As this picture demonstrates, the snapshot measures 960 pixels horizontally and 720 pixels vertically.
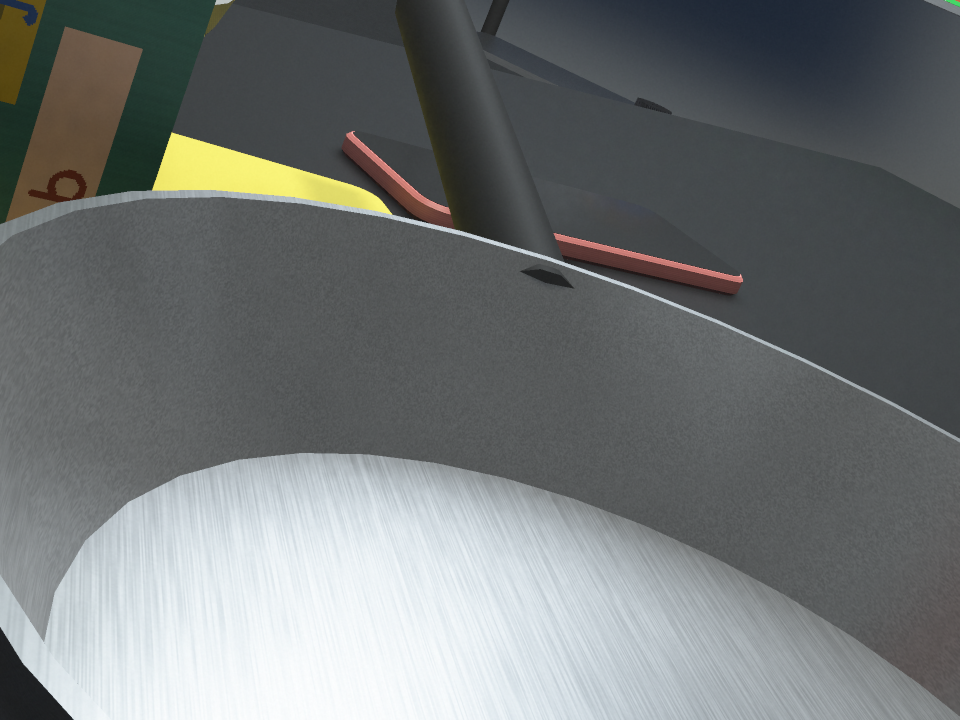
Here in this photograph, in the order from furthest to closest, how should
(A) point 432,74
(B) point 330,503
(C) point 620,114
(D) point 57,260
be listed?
(C) point 620,114, (A) point 432,74, (B) point 330,503, (D) point 57,260

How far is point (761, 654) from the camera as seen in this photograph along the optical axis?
0.280 meters

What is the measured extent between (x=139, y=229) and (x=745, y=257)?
0.443 metres

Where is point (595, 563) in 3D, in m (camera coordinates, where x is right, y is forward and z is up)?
(0.022, 0.288, -0.040)

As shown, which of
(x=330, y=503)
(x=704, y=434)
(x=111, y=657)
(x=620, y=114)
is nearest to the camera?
(x=111, y=657)

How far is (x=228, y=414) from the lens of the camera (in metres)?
0.266

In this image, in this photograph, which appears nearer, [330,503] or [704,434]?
[330,503]

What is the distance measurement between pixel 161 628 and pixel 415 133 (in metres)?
0.429

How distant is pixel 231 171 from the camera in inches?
17.81

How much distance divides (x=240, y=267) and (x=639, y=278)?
28.9cm

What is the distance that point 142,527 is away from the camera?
0.234 meters

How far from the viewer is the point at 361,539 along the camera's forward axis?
0.259 meters

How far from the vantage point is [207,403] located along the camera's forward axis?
0.857ft

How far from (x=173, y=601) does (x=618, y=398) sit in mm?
128

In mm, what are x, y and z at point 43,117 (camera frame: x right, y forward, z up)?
(-79, 268, 44)

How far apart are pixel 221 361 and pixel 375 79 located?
0.449 m

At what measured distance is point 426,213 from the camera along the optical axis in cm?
48.8

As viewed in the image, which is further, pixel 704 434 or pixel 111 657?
pixel 704 434

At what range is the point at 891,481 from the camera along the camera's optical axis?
314 millimetres

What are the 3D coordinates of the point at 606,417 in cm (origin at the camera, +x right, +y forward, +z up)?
(2.7, 31.7, -1.2)

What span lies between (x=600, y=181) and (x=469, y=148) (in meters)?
0.328

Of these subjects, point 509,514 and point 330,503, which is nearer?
point 330,503

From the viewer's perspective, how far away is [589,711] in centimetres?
23.6
